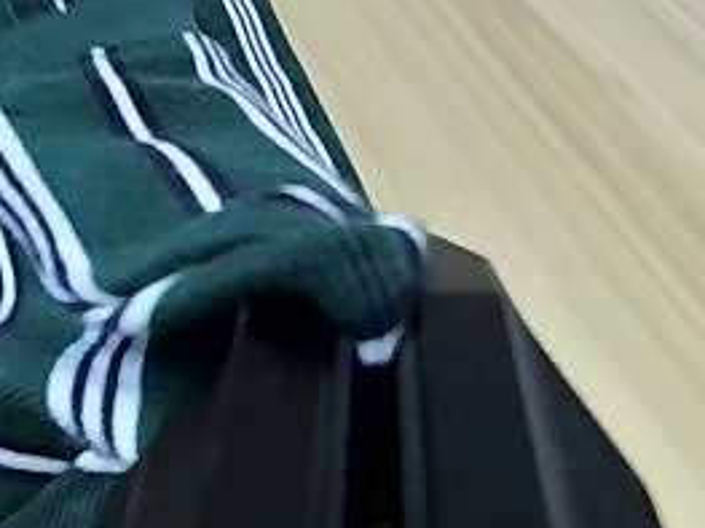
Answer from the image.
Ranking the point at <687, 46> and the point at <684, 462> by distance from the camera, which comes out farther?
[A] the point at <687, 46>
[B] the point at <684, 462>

[A] the point at <687, 46>

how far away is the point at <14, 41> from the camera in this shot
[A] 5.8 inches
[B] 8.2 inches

[B] 8.2 inches

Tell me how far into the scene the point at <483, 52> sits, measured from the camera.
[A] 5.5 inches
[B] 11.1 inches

[B] 11.1 inches

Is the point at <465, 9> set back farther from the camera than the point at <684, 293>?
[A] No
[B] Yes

[B] Yes

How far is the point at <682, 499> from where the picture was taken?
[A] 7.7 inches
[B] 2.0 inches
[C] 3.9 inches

[A] 7.7 inches

